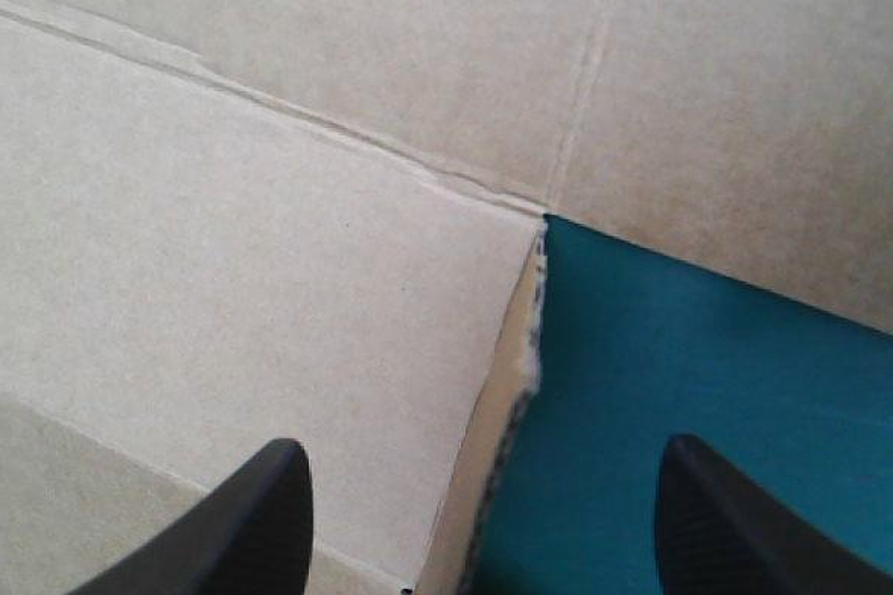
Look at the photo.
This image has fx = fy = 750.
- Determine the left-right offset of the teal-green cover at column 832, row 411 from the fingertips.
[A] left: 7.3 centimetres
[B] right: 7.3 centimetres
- [B]
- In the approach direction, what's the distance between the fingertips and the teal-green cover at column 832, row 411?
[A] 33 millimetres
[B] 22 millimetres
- [A]
